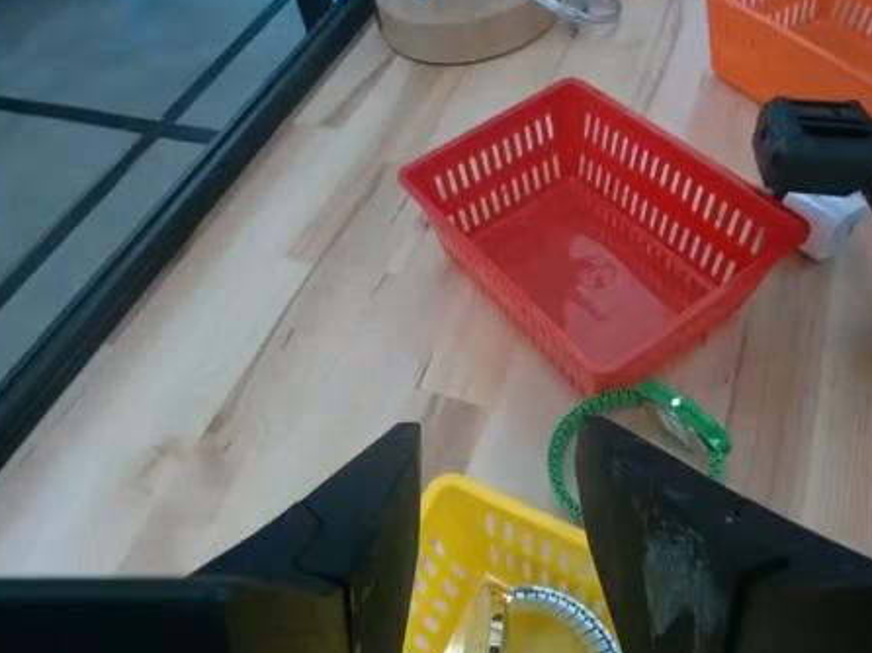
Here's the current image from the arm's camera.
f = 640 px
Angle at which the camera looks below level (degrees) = 52
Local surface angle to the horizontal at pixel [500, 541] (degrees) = 76
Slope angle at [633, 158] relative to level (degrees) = 79
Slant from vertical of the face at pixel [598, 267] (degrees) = 90
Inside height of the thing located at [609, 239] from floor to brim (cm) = 5.1
